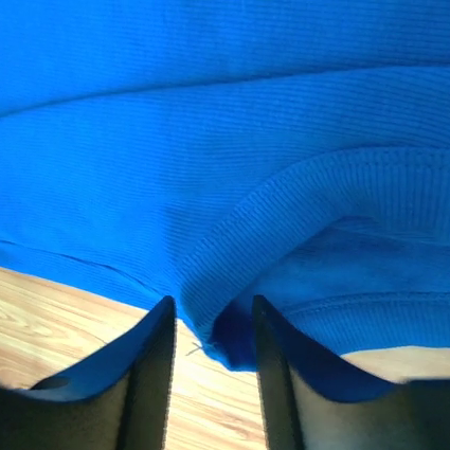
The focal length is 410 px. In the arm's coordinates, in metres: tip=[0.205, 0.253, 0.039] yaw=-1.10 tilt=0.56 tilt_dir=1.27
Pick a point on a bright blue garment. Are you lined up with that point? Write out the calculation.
Bright blue garment: pixel (345, 160)
Where the gripper would land: (218, 302)
Offset right in the image: about 0.037 m
Offset up in the image: about 0.055 m
Image right, in the arm's axes = (cos(yaw), sin(yaw)) = (cos(-1.10), sin(-1.10)) = (0.454, -0.891)
Image up, in the arm's axes = (-sin(yaw), cos(yaw)) = (0.891, 0.454)
Move = offset right * image right + offset up * image up = 0.037 * (0.454, -0.891) + 0.055 * (0.891, 0.454) = (0.066, -0.008) m
Target = tip + move = (0.205, 0.253) + (0.066, -0.008) = (0.271, 0.245) m
Length of the move = sqrt(0.066^2 + (-0.008)^2) = 0.066 m
Lined up (within 0.02 m)? 0.066 >= 0.02, so no
